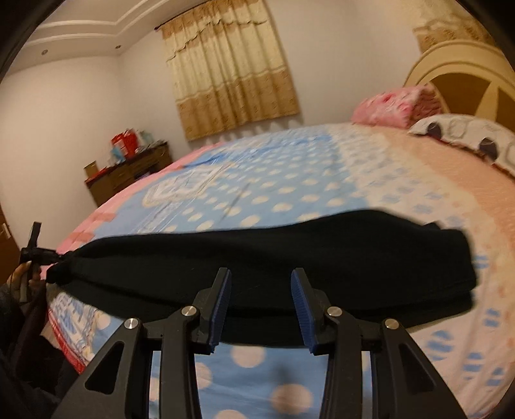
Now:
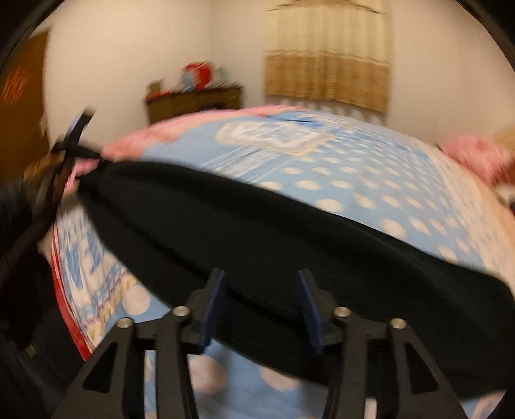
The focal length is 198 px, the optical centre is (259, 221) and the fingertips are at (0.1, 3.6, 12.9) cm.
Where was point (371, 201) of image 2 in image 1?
[238, 208]
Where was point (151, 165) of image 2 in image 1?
[99, 242]
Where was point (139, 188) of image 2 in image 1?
[93, 261]
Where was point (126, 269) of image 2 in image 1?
[96, 308]
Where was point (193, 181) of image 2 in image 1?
[128, 243]
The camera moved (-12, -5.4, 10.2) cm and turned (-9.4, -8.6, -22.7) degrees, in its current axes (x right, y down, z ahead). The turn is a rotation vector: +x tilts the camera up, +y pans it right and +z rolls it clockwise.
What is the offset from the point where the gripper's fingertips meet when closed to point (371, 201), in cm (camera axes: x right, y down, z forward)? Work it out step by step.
Same point in image 1: (238, 208)
Lens distortion: too large to triangulate
Depth by eye ≈ 25.3 cm
Right of the camera ≈ 16.3 cm
Down from the camera ≈ -3.0 cm
Offset = (right, down, depth) − fingertips = (16.3, -3.0, 25.3) − (0.1, 3.6, 12.9) = (16.2, -6.6, 12.4) cm
If I closed now, would that point be between the fingertips? no
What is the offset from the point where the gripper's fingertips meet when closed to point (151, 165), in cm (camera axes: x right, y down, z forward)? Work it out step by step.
Same point in image 1: (99, 242)
Lens distortion: too large to triangulate
Depth by eye ≈ 27.7 cm
Right of the camera ≈ -17.4 cm
Down from the camera ≈ -9.1 cm
Offset = (right, down, depth) − fingertips = (-17.4, -9.1, 27.7) − (0.1, 3.6, 12.9) = (-17.5, -12.7, 14.8) cm
If I closed now, would that point be between the fingertips? no
